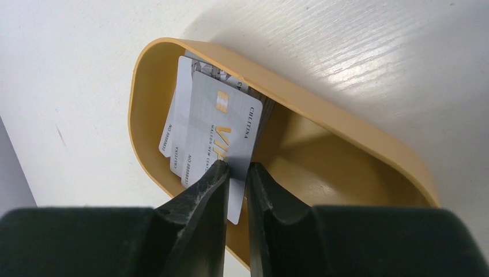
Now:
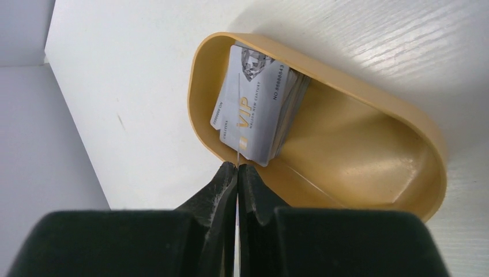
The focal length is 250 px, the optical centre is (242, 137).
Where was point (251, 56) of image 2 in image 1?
[202, 69]
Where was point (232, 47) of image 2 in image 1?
[181, 57]
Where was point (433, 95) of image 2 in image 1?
[421, 128]
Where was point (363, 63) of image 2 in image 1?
[339, 85]
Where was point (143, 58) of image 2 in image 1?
[86, 64]
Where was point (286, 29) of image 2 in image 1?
[249, 39]
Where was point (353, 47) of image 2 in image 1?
[327, 65]
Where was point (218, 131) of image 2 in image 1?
[168, 159]
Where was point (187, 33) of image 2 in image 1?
[136, 38]
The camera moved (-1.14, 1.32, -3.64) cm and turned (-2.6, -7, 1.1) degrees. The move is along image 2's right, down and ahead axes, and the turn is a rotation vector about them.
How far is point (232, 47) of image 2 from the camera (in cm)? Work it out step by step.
In image 1: (181, 57)
Lens distortion: small
Without the rotation = (181, 57) rotated by (2.6, 7, -1.1) degrees = (210, 47)
Disparity in x = 210 - 232 = -22 px
Pixels from centre = 210 - 242 = -32 px
Depth = (focal length · move right - pixels from centre · move ahead) / disparity = (250 · (-1.14) - (-32) · (-3.64)) / (-22) = (-285 - 116.48) / (-22) = -401.48 / (-22) = 18.2 cm
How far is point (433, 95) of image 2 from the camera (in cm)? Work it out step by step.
In image 1: (421, 128)
Lens distortion: small
Without the rotation = (421, 128) rotated by (2.6, 7, -1.1) degrees = (472, 111)
Disparity in x = 472 - 433 = 39 px
Pixels from centre = 472 - 242 = 230 px
Depth = (focal length · move right - pixels from centre · move ahead) / disparity = (250 · (-1.14) - 230 · (-3.64)) / 39 = (-285 - (-837.2)) / 39 = 552.2 / 39 = 14.2 cm
